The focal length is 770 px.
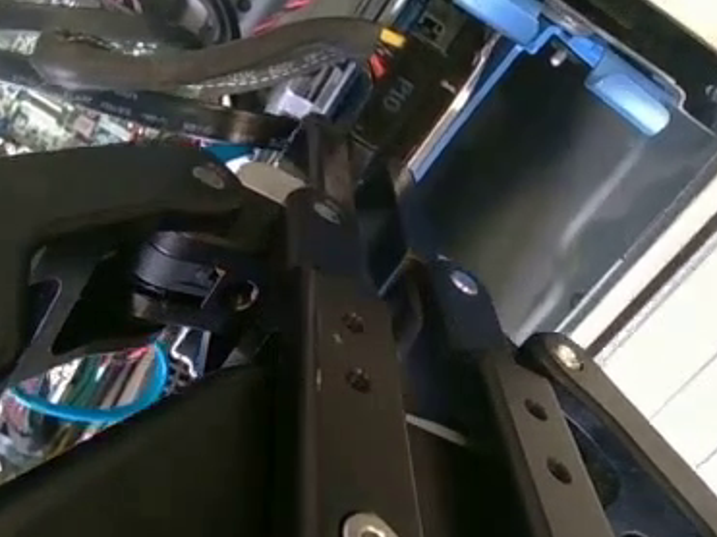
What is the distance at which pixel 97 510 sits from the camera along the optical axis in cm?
6.6

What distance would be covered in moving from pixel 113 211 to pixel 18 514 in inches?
1.61

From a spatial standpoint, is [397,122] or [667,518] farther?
[397,122]

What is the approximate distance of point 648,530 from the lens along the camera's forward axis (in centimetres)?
10.3

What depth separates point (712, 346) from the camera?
14.05 inches

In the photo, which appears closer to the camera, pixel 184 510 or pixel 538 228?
pixel 184 510

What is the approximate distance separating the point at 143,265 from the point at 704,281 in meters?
0.299

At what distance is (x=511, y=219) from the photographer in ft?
0.751

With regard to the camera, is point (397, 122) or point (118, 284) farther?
point (397, 122)

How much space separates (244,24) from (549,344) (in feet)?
0.688

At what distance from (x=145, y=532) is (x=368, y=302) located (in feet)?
0.141

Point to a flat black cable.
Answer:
[122, 64]

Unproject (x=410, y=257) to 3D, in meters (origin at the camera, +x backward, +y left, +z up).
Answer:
(-0.129, -0.009, 0.002)

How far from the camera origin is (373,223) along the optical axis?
0.469 feet

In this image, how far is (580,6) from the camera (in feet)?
0.480

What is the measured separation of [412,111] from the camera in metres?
0.158

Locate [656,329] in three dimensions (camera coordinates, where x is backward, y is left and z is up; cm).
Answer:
(-35.5, -13.4, -2.7)

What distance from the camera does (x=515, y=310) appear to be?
20.0 centimetres
